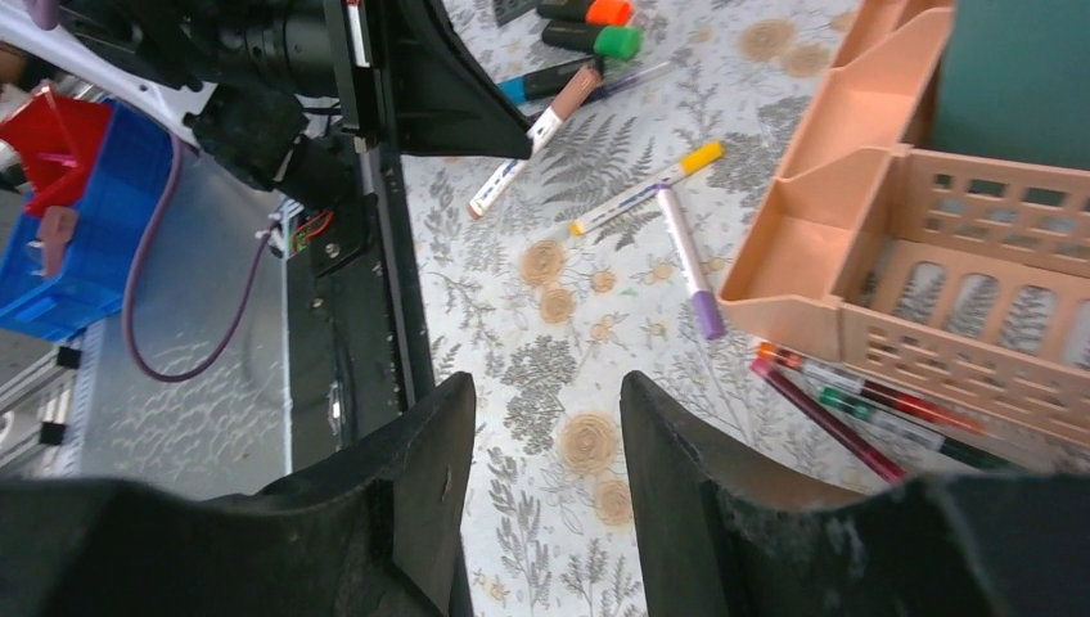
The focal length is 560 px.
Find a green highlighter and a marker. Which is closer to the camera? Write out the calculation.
Green highlighter: at (607, 41), depth ≈ 46.9 cm
Marker: at (710, 153), depth ≈ 39.3 cm
Compare the depths: 39.3 < 46.9
Closer to the camera: marker
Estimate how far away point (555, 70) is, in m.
0.488
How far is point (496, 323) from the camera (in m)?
0.434
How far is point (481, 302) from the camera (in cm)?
45.0
